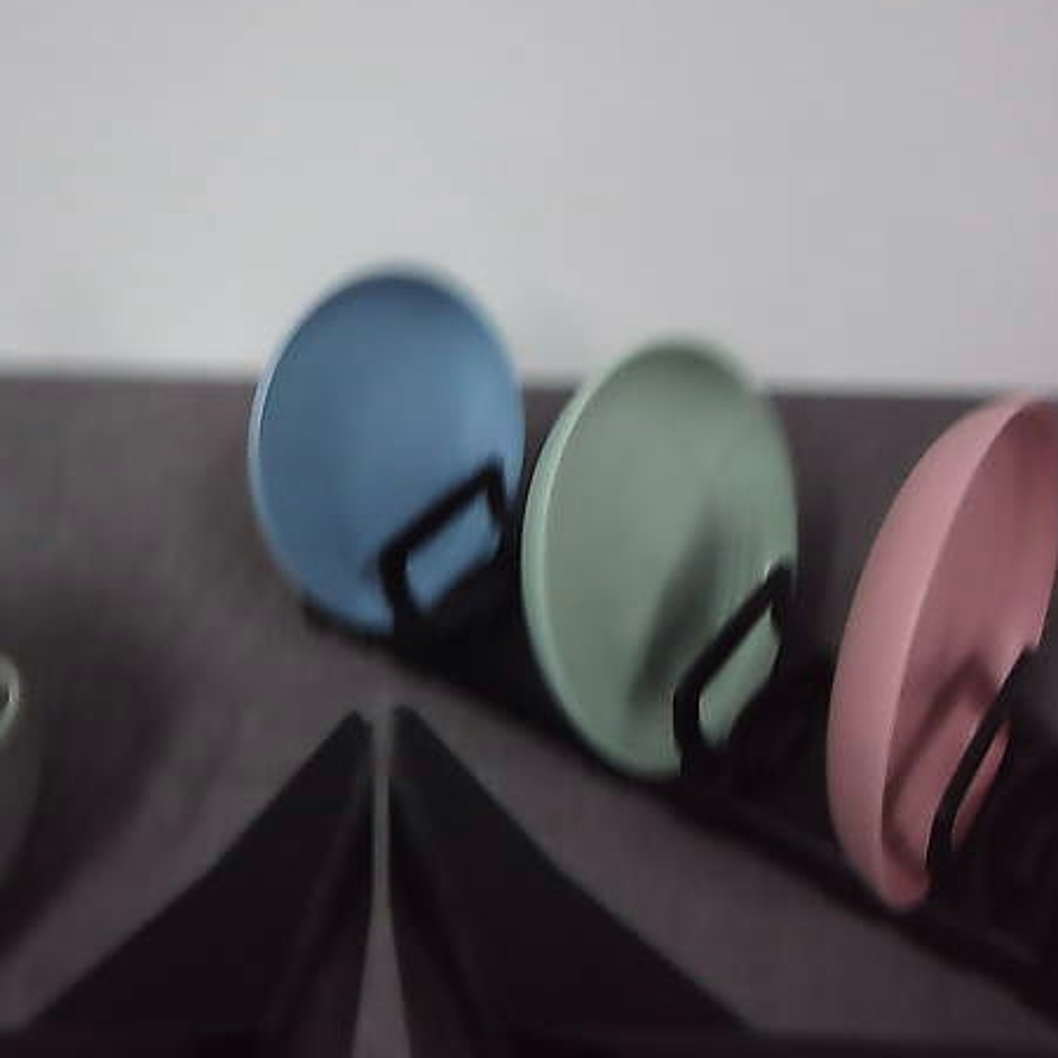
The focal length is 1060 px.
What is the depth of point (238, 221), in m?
0.814
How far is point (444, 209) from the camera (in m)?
0.759
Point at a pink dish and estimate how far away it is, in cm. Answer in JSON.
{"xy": [953, 601], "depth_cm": 45.2}
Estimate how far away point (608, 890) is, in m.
0.465
